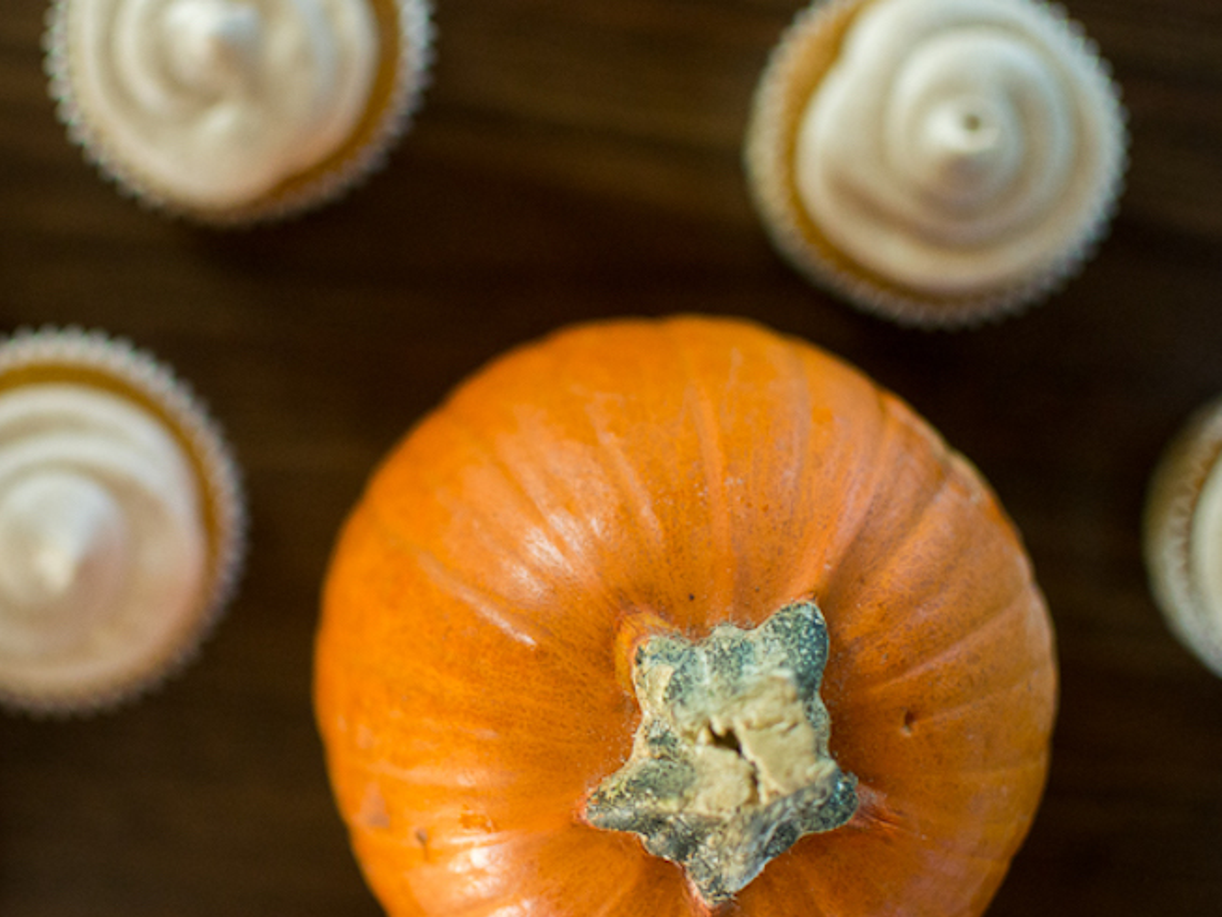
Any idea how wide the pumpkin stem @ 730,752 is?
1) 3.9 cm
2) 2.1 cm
1) 3.9 cm
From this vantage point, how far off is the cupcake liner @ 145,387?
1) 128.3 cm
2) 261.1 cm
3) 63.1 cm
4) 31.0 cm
4) 31.0 cm
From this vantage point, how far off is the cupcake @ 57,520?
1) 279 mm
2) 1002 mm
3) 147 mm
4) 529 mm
1) 279 mm
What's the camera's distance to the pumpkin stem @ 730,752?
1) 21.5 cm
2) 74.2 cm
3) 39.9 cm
1) 21.5 cm
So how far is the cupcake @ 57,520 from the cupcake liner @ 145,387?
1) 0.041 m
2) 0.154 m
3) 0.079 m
1) 0.041 m
